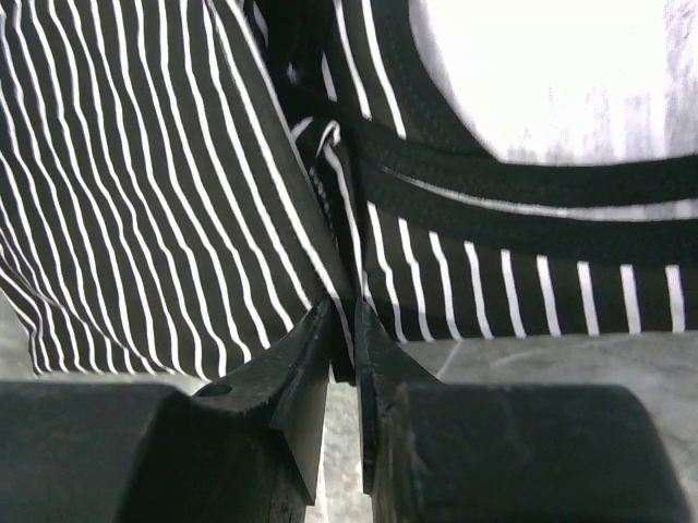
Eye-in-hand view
Input: I'd like the distance from the camera to the striped fabric at <166, 242>.
Output: around 165 millimetres
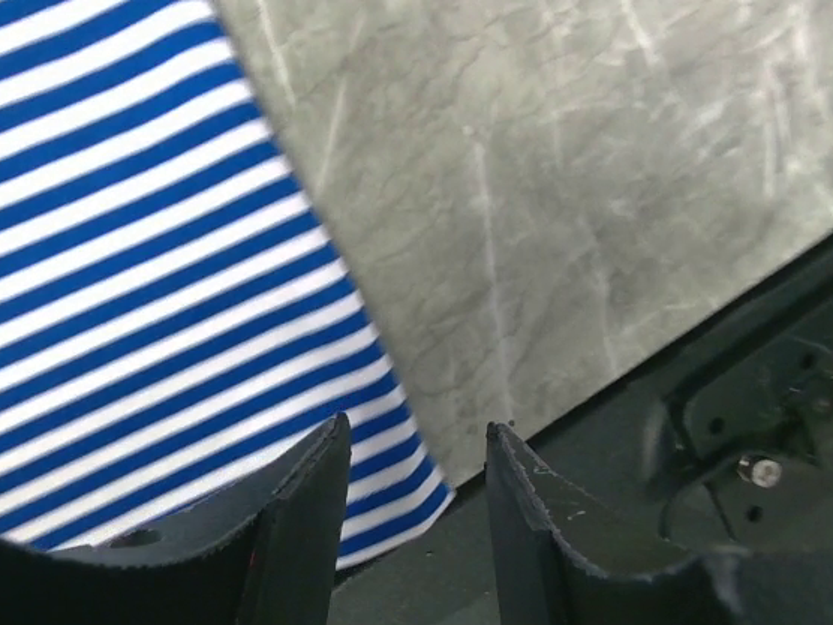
Input: I'd like the distance from the camera to the striped cloth at <167, 322>.
Output: around 154 millimetres
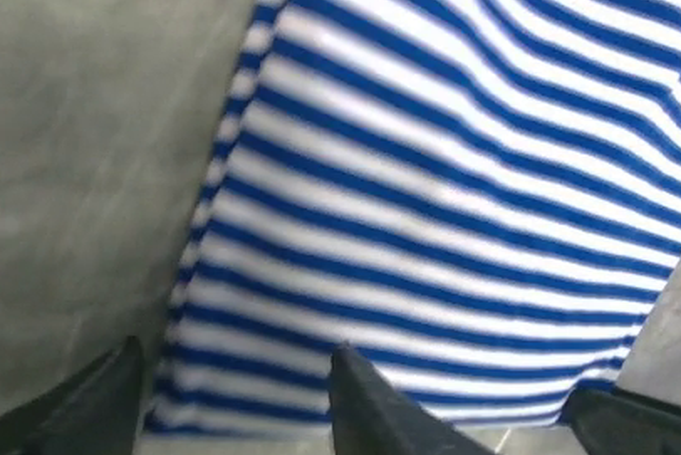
Input: I'd like the distance from the camera to the striped cloth at <504, 83>.
Output: around 164 millimetres
